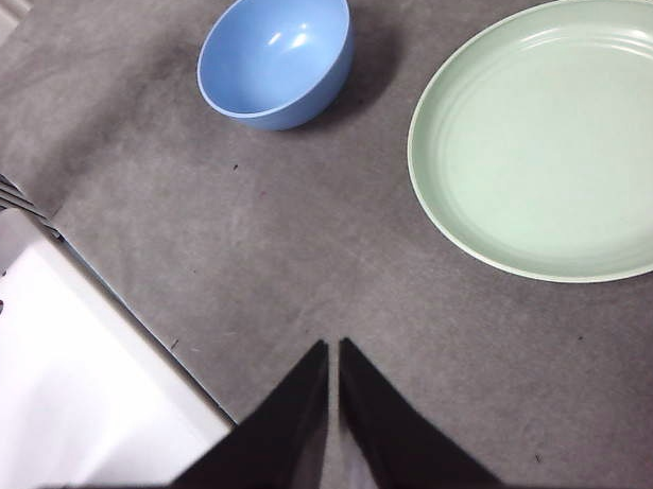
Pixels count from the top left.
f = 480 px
How far is the green plate located at (546,136) from the surface at (22,86)? Round it. Don't use digits.
Answer:
Sixty-two centimetres
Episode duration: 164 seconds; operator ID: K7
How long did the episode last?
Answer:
164 seconds
Which one is closer up, the green plate located at (546,136) or the blue bowl located at (277,53)?
Answer:
The green plate
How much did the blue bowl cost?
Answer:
Can't tell from the photo.
Let me know the depth of the surface at (22,86). Round it. Don't use digits.
Answer:
Sixty-one centimetres
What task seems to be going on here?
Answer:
The gripper seems to be getting ready to handle a bowl and a plate, perhaps to move one of them.
Which of the surface at (66,205) or the surface at (523,9) is the shorter distance from the camera?
Answer:
The surface at (523,9)
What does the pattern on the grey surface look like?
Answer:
Mottled, with a few small dark specks.
